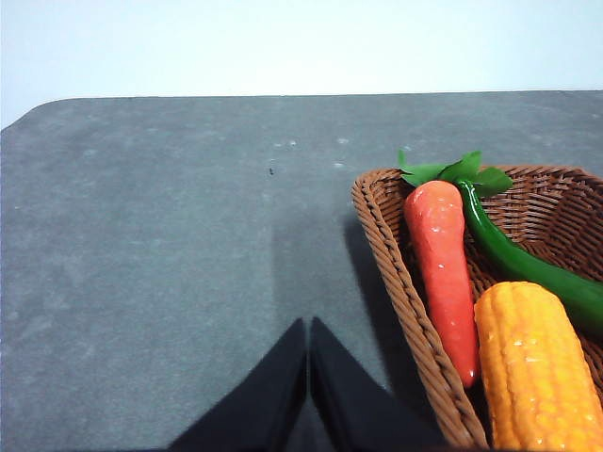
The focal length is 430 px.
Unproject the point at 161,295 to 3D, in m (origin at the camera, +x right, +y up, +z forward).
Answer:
(-0.109, -0.050, 0.308)

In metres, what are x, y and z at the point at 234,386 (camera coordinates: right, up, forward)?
(-0.046, -0.093, 0.247)

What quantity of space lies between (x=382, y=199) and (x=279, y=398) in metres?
0.258

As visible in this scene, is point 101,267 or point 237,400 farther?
point 101,267

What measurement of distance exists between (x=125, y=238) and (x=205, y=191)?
0.099 meters

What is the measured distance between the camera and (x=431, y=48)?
2.318 ft

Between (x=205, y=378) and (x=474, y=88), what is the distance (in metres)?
0.694

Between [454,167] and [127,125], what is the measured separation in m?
0.463

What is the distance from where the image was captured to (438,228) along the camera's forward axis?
11.07 inches

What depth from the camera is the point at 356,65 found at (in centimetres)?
70.7

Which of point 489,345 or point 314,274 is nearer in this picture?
point 489,345

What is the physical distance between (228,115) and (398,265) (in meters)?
0.476

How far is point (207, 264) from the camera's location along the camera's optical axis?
340 millimetres

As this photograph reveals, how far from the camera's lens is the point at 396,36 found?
68.9cm

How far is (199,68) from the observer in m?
0.680

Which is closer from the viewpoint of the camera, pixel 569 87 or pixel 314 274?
pixel 314 274

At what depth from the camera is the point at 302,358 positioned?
0.101 meters

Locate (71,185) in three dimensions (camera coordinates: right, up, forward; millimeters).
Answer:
(-249, 42, 443)

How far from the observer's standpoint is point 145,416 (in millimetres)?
230

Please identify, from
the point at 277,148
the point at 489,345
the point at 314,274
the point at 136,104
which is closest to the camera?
the point at 489,345

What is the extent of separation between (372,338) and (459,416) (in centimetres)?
11.7

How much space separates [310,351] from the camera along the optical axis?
0.345ft

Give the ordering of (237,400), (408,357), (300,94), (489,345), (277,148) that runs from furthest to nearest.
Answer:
(300,94)
(277,148)
(408,357)
(489,345)
(237,400)
